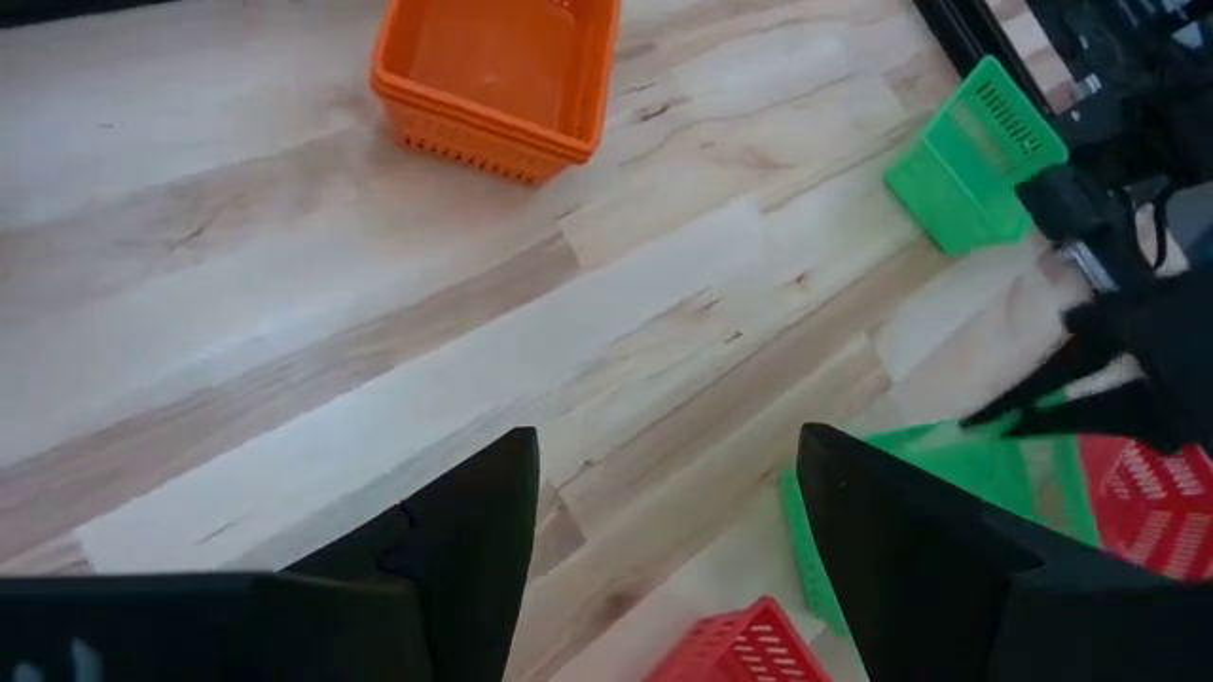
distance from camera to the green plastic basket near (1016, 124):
21.5 inches
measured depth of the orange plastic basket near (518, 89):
14.8 inches
